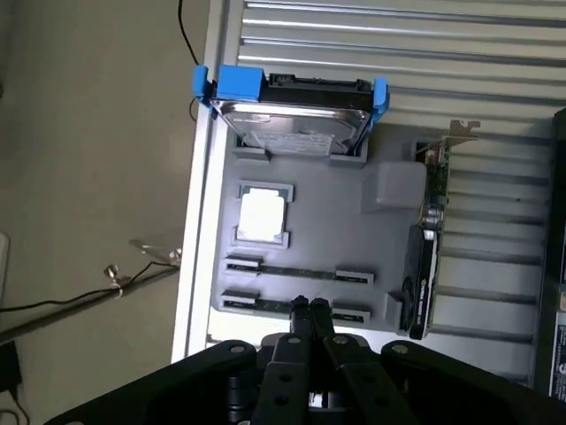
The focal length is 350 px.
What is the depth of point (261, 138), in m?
0.29
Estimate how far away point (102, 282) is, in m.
1.28
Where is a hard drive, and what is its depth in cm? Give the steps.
Position in the image: (284, 114)
Edge pixels: (207, 106), (377, 120)
Apparent span = √((377 − 207)² + (120 − 106)²) = 171 px
Real span ≈ 11.0 cm
Distance = focal length × real span / apparent span = 350 × 11.0 / 171 = 22.5 cm
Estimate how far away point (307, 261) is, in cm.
35.1
